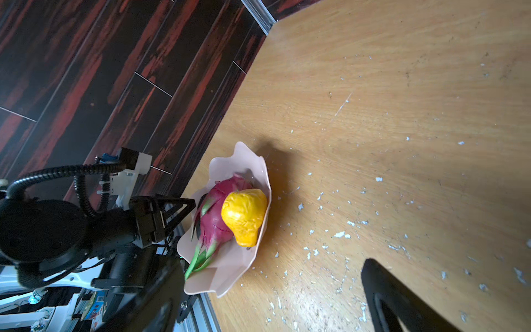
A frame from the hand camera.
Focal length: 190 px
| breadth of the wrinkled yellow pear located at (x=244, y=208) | 0.06 meters |
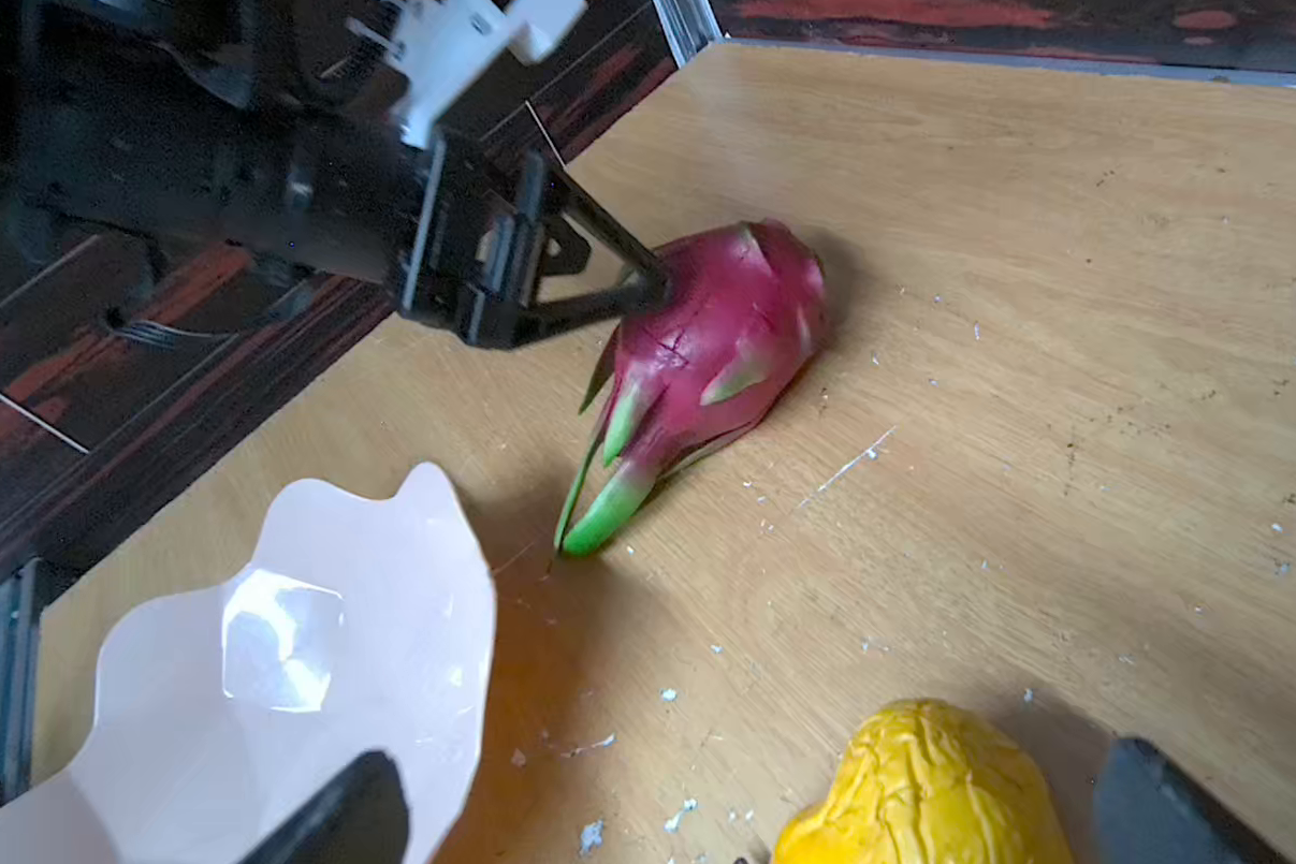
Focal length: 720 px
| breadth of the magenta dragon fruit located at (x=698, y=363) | 0.08 meters |
